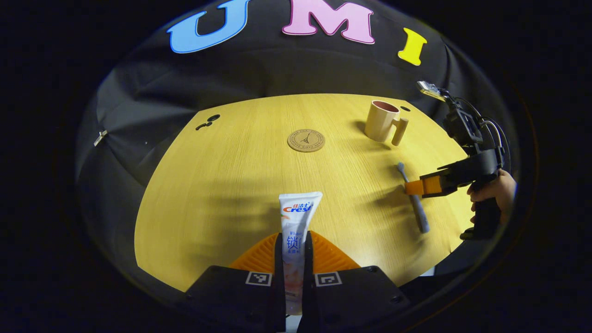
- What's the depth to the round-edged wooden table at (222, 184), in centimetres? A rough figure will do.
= 27
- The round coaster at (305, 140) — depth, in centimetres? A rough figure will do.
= 35
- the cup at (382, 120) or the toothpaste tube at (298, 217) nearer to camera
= toothpaste tube
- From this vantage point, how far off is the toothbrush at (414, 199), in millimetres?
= 227
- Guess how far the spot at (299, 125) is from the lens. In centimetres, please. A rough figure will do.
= 41
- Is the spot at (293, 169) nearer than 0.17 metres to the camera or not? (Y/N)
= N
